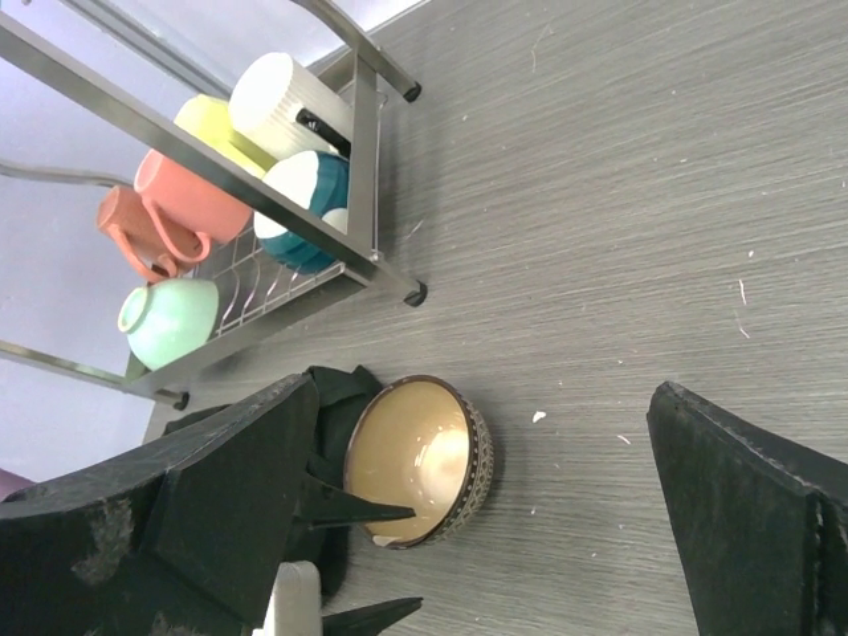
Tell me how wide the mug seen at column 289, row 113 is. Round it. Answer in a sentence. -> That'd be about 8 centimetres.
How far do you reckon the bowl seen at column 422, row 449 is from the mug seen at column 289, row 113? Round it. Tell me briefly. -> 32 centimetres or so.
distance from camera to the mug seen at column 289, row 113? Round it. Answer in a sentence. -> The mug seen at column 289, row 113 sits about 51 centimetres away.
